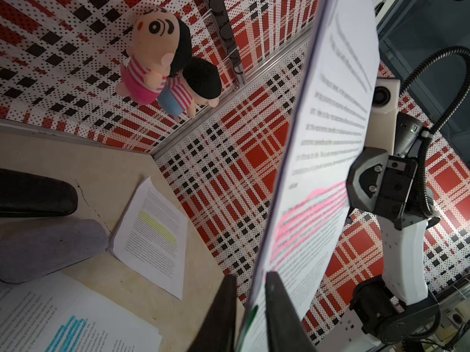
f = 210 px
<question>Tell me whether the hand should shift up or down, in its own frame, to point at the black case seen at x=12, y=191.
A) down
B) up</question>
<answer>A</answer>
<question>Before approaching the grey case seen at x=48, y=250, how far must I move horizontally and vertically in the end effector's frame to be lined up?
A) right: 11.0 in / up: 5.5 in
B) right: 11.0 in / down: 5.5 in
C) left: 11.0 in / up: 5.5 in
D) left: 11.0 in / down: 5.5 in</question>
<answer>D</answer>
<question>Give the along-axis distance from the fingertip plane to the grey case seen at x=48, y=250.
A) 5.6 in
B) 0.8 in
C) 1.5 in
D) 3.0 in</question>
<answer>A</answer>
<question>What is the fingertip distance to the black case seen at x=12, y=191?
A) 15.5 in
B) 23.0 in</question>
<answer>A</answer>
